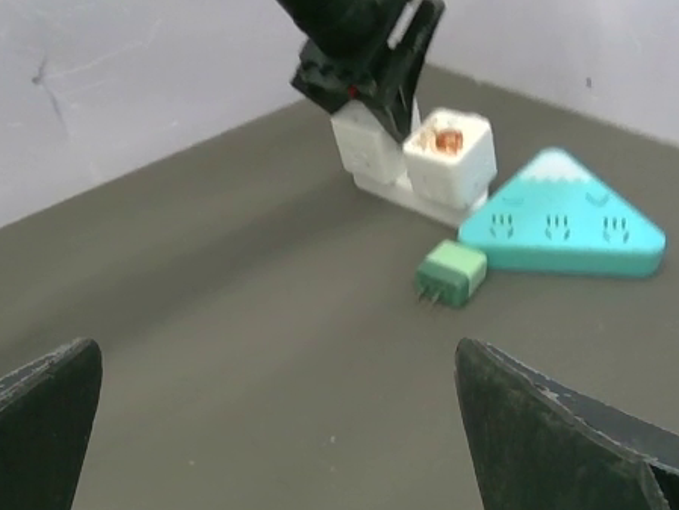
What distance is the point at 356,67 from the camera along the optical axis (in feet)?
1.54

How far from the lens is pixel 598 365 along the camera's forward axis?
41.3 centimetres

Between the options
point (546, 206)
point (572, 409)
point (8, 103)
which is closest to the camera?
point (572, 409)

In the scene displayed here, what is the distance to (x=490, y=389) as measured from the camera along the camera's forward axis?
0.13m

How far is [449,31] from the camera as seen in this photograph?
2.653 ft

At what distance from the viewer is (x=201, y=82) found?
0.77 metres

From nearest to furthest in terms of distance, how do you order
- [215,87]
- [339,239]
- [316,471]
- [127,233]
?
[316,471]
[339,239]
[127,233]
[215,87]

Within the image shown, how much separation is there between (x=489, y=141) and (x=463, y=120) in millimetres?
28

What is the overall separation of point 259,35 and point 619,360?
605 mm

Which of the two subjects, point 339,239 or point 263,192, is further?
point 263,192

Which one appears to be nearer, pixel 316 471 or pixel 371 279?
pixel 316 471

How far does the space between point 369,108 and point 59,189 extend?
44.6 centimetres

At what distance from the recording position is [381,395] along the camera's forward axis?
0.41 meters

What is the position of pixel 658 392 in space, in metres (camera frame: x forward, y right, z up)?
(0.392, 0.204, -0.089)

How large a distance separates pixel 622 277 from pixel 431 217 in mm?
168

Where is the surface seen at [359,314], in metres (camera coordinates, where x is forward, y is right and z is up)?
(0.471, 0.015, -0.047)

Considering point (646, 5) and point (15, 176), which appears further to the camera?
point (15, 176)

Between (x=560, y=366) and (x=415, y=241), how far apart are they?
17.4cm

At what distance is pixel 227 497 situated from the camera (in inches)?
13.94

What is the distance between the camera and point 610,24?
635 mm

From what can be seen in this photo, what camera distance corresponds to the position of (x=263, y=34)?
799mm

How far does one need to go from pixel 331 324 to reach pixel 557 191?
22.1 centimetres

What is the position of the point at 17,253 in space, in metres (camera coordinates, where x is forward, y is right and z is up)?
(0.581, -0.329, 0.002)
